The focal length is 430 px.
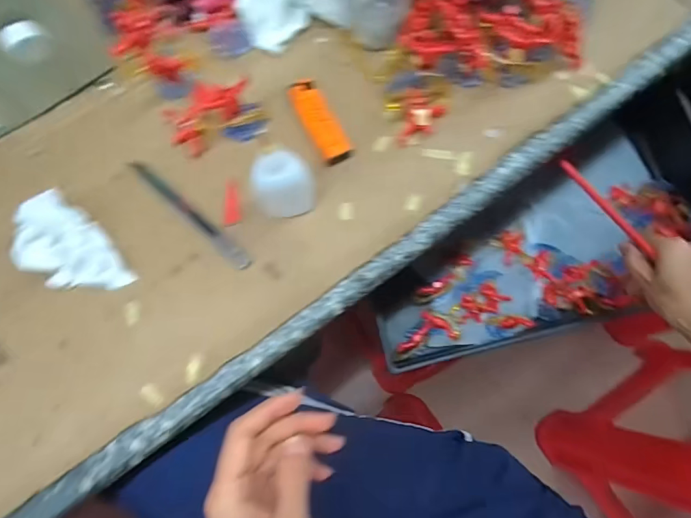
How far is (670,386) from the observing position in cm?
100.4

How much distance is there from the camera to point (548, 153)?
0.374 metres

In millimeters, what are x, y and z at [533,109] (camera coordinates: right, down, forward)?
(164, -131, 379)

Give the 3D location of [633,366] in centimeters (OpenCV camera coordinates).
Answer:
(65.6, 24.4, 98.7)

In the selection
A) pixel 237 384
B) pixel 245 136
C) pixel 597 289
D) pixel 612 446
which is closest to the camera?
pixel 237 384

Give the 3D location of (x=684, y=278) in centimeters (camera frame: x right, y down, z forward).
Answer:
(32.6, 1.8, 41.7)

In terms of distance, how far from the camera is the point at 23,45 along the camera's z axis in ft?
1.021

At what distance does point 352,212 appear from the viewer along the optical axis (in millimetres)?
354

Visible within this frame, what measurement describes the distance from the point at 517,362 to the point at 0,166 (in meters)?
1.011

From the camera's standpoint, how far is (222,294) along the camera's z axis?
0.341m

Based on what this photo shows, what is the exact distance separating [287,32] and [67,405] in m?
0.357

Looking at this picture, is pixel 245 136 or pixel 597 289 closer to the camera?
pixel 245 136

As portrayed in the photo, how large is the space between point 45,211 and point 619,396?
39.61 inches

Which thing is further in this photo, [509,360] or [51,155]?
[509,360]

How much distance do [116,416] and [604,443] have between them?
2.960ft

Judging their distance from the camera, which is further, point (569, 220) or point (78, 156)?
point (569, 220)

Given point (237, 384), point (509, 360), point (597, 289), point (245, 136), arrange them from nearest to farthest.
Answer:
point (237, 384)
point (245, 136)
point (597, 289)
point (509, 360)

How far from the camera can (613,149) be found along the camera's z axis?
63.6 centimetres

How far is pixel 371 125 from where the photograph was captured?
37.1 cm

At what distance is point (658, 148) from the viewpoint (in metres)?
0.630

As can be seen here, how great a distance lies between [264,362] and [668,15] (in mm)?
480

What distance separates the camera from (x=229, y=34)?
1.259 ft

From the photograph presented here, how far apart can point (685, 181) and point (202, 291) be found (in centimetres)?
65.9
